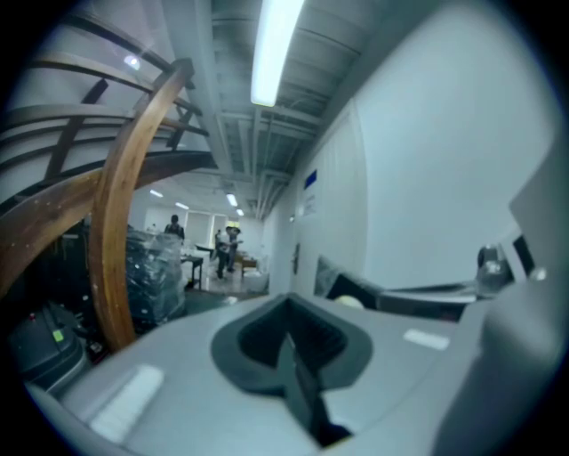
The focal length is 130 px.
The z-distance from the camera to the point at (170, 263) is 101.2cm.
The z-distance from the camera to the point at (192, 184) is 314.6cm.
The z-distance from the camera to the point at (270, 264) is 324.3cm.
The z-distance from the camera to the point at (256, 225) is 496.1cm.
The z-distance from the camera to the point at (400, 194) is 40.8cm.
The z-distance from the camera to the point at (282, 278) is 198.8cm.
